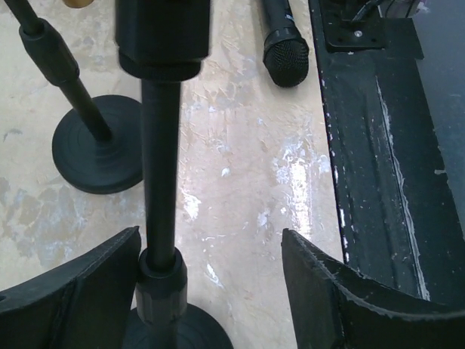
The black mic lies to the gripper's right.
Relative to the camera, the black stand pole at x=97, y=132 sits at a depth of 30.3 cm.
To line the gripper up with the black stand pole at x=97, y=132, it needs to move 11.4 cm left.
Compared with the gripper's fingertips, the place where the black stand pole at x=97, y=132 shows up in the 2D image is higher.
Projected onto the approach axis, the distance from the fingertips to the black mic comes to 24.9 cm.
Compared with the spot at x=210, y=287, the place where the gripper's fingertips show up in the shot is higher.
